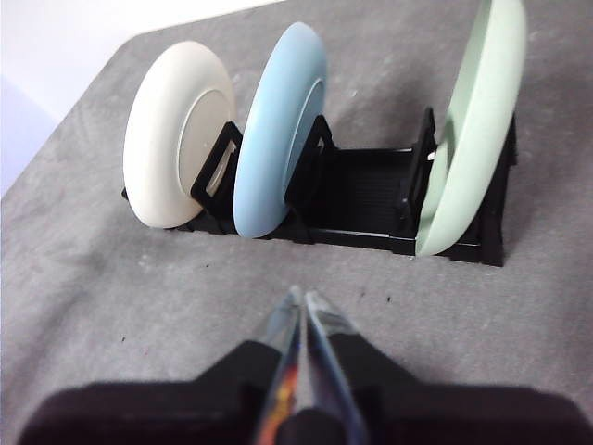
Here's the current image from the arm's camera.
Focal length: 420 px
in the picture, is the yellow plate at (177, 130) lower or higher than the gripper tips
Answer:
higher
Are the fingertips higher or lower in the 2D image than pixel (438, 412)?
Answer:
higher
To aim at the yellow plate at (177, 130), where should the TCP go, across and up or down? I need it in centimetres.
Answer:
left by 11.4, then up by 1.2
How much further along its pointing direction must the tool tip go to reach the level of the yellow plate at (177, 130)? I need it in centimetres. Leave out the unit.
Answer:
27.0
